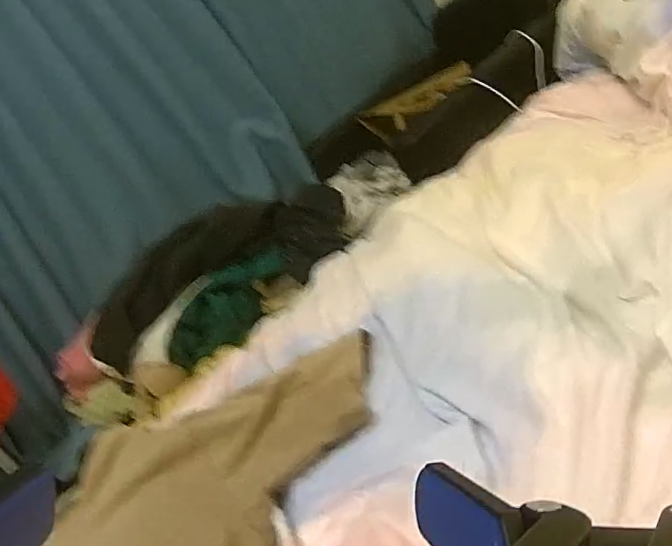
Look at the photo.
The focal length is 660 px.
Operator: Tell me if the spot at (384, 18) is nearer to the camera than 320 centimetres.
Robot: Yes
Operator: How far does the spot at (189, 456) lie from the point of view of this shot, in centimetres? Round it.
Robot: Somewhere near 56 centimetres.
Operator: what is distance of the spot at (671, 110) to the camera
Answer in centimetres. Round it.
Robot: Somewhere near 56 centimetres.
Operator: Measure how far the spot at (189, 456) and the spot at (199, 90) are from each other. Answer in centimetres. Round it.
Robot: It's about 134 centimetres.
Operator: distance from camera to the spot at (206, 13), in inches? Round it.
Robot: The camera is 67 inches from the spot at (206, 13).
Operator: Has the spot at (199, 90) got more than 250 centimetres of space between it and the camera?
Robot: No
